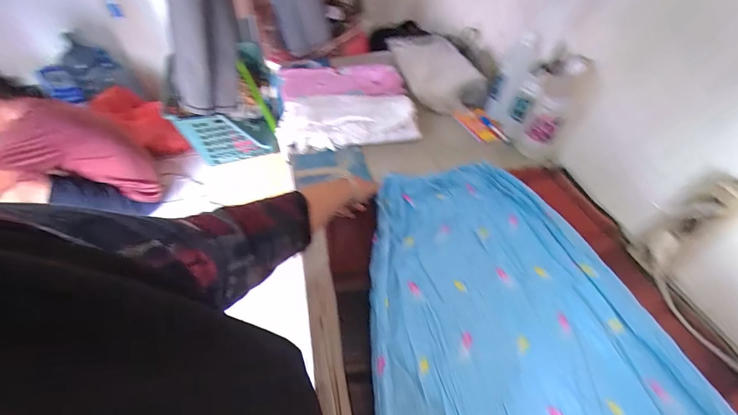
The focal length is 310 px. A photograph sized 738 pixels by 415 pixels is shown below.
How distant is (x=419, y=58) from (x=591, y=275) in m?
0.95

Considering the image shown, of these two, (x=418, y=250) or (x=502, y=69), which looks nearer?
(x=418, y=250)

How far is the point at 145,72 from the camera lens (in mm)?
1636

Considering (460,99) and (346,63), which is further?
(346,63)

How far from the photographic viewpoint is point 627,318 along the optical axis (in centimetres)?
51.7

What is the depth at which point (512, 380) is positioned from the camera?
44.8cm

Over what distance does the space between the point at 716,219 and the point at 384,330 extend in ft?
1.82

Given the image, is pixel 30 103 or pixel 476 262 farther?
pixel 30 103

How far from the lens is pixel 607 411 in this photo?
1.407 feet

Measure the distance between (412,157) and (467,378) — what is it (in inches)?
21.46

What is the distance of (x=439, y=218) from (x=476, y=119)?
0.43 meters

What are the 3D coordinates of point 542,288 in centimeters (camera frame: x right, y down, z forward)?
(30.8, 14.3, 54.9)

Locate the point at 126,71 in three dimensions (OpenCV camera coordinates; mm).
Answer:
(-1340, -752, 1711)

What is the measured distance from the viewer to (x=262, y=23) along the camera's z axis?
133.0cm

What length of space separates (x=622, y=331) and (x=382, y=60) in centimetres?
109.3

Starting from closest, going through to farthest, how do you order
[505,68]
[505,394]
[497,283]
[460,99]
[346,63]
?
[505,394], [497,283], [505,68], [460,99], [346,63]

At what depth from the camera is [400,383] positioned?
1.426 feet

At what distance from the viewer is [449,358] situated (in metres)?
0.46

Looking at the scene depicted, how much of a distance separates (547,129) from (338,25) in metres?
1.03

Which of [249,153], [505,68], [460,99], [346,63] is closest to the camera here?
[505,68]

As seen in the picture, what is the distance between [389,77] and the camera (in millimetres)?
1040

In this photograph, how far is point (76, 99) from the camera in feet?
6.45

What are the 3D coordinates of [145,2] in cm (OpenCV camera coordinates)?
(-98.0, -90.3, 136.1)
